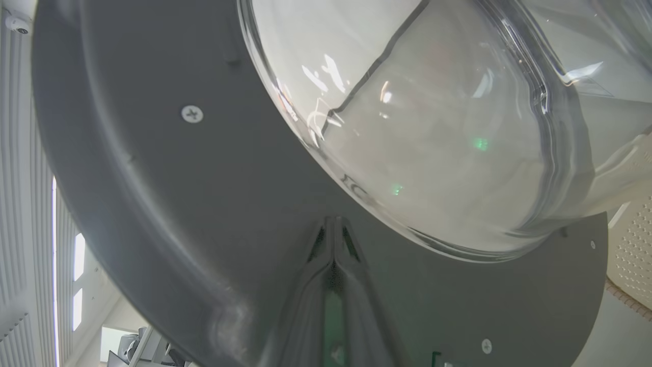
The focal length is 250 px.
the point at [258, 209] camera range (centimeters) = 10.5
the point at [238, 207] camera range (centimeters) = 10.3
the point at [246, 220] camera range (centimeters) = 10.4
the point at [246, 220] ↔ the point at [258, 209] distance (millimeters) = 7
